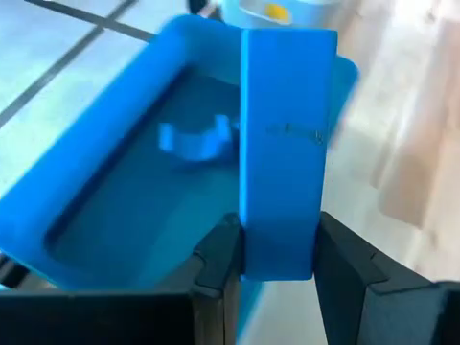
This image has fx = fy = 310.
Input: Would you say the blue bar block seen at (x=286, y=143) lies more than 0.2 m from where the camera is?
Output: no
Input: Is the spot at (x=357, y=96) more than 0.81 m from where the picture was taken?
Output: no
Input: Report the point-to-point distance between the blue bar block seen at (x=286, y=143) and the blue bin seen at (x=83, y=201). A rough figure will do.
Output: about 0.24 m
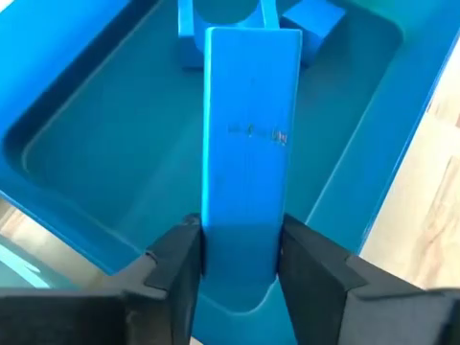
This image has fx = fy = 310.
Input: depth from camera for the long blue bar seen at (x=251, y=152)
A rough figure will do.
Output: about 0.09 m
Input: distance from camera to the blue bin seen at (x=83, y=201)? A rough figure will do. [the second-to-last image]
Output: about 0.28 m
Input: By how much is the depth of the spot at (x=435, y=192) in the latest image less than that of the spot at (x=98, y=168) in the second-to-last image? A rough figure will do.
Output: 0.09 m
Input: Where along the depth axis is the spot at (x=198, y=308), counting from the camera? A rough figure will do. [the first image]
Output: about 0.04 m
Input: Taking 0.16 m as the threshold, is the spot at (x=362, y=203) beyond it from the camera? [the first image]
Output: yes
